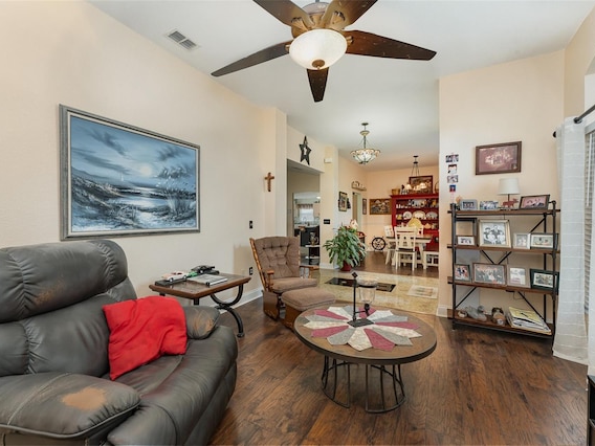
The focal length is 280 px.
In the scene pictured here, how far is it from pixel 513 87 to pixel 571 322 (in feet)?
8.13

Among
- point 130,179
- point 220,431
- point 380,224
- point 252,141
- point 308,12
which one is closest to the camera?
point 220,431

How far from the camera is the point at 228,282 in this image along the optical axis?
2.67 m

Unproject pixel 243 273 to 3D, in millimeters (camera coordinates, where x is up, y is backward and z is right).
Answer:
(-749, -4052, -800)

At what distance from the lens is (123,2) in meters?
2.21

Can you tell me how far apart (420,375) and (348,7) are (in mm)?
2644

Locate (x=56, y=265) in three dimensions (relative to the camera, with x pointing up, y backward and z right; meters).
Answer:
(-0.22, -1.42, -1.27)

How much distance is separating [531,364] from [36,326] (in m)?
3.48

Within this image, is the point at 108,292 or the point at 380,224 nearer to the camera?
the point at 108,292

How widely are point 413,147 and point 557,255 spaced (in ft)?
14.0

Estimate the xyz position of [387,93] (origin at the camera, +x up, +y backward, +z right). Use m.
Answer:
(1.79, -3.86, 1.24)

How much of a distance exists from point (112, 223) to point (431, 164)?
880cm

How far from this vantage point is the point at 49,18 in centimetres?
198

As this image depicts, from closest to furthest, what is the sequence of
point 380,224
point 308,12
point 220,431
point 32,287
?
point 32,287, point 220,431, point 308,12, point 380,224

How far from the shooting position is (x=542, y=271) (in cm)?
282

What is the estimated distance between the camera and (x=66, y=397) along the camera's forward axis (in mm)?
969

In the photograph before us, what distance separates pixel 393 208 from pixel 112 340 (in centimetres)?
875

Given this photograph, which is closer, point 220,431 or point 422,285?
point 220,431

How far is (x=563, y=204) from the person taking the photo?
2.53m

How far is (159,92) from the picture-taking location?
9.14 ft

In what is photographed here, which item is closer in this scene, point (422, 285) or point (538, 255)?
point (538, 255)

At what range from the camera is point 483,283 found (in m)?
3.04

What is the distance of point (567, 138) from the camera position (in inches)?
98.2
